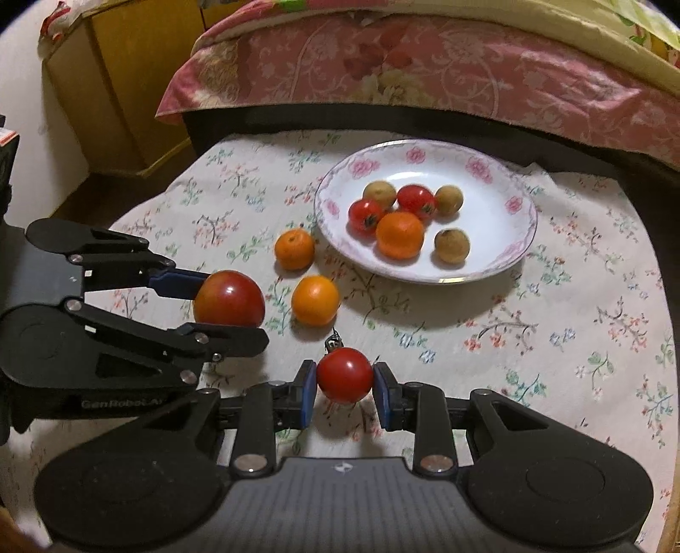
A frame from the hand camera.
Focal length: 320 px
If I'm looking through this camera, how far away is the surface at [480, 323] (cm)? Roughly 20.3 cm
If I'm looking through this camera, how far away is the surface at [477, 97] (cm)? Roughly 26.7 cm
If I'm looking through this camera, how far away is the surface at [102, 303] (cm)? Roughly 25.3 cm
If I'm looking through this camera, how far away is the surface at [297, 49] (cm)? Roughly 30.8 cm
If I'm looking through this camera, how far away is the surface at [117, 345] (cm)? Roughly 10.5 cm
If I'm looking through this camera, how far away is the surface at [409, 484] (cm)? Roughly 5.1 cm
